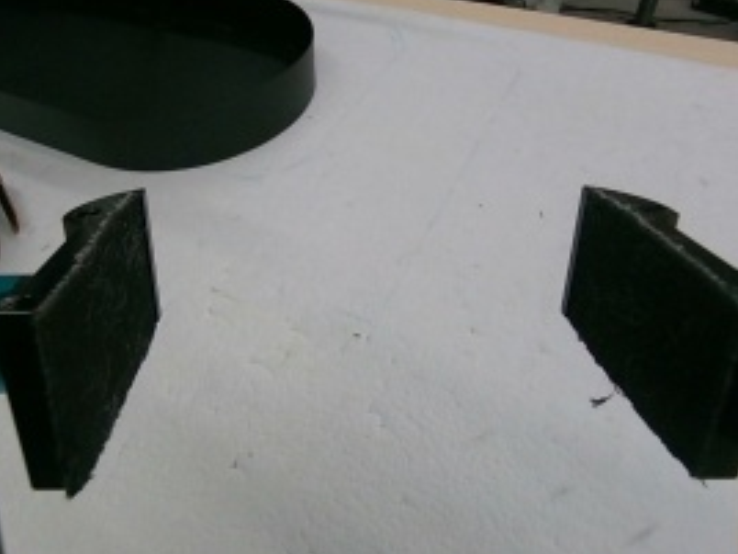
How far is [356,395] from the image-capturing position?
203 millimetres

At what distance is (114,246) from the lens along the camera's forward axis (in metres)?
0.091

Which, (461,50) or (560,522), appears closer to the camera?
(560,522)

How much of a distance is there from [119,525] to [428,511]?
3.58 inches

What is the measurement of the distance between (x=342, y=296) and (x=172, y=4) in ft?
0.903

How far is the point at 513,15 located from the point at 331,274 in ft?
0.872

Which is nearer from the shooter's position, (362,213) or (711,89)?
(362,213)

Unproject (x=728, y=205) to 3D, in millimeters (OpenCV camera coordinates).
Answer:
(152, -31, 268)

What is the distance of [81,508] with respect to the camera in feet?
0.575

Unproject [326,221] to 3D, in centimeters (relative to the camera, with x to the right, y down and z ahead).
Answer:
(-1.9, -2.4, 26.2)

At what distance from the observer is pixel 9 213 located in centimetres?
25.8

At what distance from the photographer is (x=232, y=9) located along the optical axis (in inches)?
14.69

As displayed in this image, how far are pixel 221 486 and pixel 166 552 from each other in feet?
0.077

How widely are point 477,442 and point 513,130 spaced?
174 mm

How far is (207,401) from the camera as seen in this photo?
20.1 cm

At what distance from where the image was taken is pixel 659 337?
0.091 m

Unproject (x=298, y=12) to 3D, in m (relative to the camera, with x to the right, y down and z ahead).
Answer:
(-0.041, -0.154, 0.340)

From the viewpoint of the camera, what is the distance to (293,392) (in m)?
0.203

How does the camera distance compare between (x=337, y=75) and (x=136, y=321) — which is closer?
(x=136, y=321)

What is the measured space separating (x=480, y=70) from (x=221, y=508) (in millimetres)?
277

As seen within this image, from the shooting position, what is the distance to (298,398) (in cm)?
20.2

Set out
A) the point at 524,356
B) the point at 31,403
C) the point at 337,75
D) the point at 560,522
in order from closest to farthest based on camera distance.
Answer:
the point at 31,403 → the point at 560,522 → the point at 524,356 → the point at 337,75

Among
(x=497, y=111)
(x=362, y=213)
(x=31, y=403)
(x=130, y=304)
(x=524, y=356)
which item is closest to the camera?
(x=31, y=403)
